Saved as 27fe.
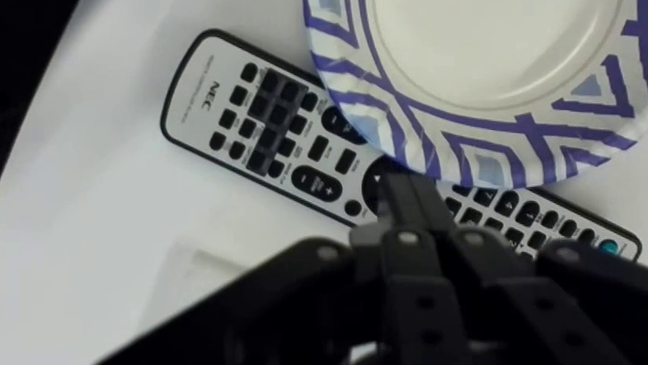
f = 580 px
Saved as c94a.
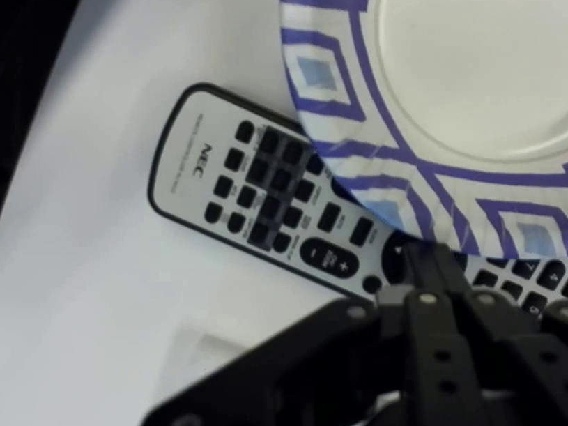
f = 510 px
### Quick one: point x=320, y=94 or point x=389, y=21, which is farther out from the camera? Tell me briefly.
Point x=389, y=21 is further.

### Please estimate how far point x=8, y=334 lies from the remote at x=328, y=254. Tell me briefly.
Approximately 0.148 meters.

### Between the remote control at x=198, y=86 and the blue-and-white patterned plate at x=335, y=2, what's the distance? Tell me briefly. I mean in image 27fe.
Roughly 0.063 meters in a straight line.

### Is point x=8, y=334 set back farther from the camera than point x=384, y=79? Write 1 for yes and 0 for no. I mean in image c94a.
1

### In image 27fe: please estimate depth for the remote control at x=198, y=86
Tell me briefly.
It's about 0.224 meters away.

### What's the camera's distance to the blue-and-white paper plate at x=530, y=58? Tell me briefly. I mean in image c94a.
Roughly 0.171 meters.

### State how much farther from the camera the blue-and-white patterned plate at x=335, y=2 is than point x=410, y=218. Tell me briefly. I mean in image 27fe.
About 0.062 meters.

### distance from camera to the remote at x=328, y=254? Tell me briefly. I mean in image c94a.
That's 0.180 meters.

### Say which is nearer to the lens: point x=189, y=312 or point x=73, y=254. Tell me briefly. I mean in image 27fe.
Going with point x=189, y=312.

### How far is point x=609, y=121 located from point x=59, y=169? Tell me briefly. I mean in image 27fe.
That's roughly 0.228 meters.

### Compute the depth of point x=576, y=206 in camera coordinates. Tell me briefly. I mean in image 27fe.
Maybe 0.244 meters.

